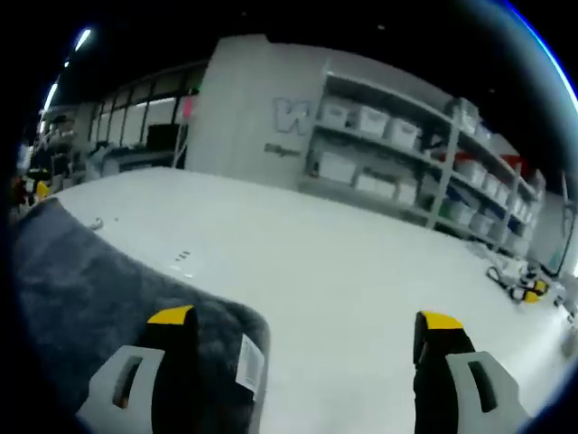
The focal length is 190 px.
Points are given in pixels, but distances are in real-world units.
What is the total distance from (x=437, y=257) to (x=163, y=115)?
14.416 ft

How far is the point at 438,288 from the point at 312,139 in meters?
2.291

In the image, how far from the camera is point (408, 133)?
4.978 feet

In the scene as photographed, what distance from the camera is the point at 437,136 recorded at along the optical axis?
77.29 inches

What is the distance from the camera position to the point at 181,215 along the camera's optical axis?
0.338 m

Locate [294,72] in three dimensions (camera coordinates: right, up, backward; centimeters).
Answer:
(-8.4, 202.5, -193.0)

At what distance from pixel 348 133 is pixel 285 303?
173.3 centimetres

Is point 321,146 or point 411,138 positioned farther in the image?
point 321,146

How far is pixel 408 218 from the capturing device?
2.367m

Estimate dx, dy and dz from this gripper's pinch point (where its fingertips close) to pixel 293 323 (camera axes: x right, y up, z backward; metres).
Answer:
(-0.019, -0.041, -0.046)

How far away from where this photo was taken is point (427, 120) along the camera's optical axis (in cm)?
166.7

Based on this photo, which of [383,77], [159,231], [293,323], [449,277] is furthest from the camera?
[383,77]

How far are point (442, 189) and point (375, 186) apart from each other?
786mm

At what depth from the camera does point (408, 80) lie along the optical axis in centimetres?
178.1

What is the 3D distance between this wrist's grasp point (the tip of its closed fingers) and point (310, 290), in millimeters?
104

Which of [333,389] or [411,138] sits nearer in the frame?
[333,389]

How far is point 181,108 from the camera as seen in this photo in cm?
253.9

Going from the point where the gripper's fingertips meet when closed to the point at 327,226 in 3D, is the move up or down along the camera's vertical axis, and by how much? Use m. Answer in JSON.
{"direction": "up", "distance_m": 0.055}

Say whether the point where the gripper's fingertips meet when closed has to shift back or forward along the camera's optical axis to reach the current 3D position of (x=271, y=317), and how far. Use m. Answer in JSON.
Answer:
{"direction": "forward", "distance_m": 0.047}

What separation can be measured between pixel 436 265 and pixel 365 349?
356mm

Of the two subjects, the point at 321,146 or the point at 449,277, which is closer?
the point at 449,277

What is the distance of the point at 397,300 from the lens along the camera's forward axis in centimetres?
23.5

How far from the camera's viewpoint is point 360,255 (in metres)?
0.353

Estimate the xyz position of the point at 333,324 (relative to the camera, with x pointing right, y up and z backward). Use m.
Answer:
(0.034, -0.103, -0.181)

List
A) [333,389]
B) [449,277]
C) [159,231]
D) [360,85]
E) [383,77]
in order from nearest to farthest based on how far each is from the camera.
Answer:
[333,389]
[159,231]
[449,277]
[360,85]
[383,77]

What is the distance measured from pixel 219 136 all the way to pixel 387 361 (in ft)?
9.049

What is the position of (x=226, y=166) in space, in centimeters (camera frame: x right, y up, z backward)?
(-102.4, 81.3, -239.2)
